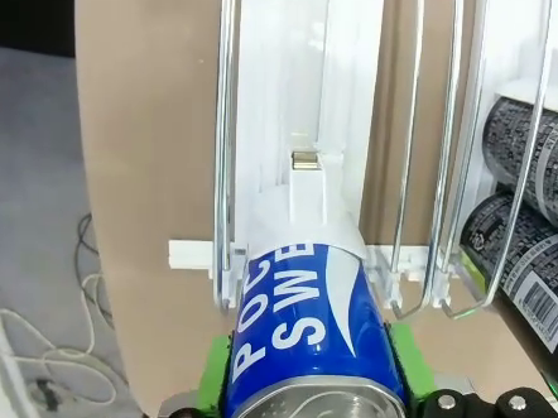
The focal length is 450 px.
Input: Between pixel [455, 244] and the blue can at [306, 318], what's the distance? Answer in cm. Roughly is fine.
Output: ~15 cm
Input: Pixel [532, 255] is how far from the camera? Answer in cm. Roughly is fine.
Output: ~17 cm
Input: Estimate the distance between the camera and the blue can at [306, 318]. Answer in cm. Roughly is fine.
Output: ~12 cm
Input: Depth reading at pixel [314, 53]? Answer in cm. Roughly is fine.
Output: ~20 cm
